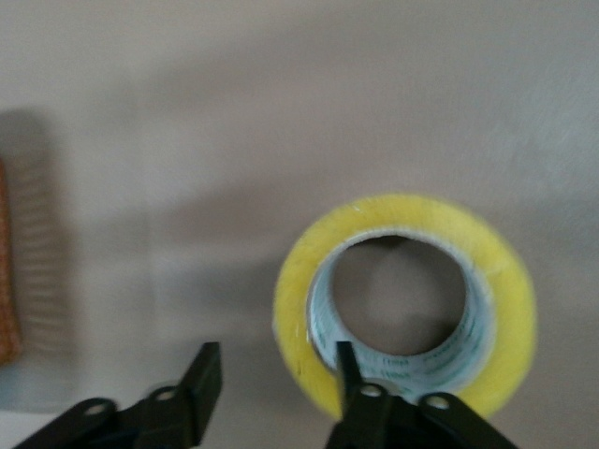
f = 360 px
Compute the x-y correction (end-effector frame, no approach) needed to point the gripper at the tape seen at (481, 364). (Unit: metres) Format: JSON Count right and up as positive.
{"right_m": 0.090, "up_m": 0.000}
